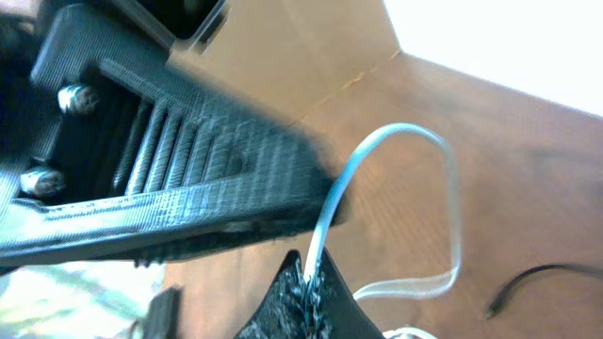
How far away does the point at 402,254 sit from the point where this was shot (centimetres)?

approx. 41.9 cm

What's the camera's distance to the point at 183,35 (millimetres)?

approx. 126 mm

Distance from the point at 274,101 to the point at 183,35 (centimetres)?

approx. 74.0 cm

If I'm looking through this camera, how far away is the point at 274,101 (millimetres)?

approx. 854 mm

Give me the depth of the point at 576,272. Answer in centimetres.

approx. 30.5 cm

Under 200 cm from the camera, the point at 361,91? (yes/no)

yes

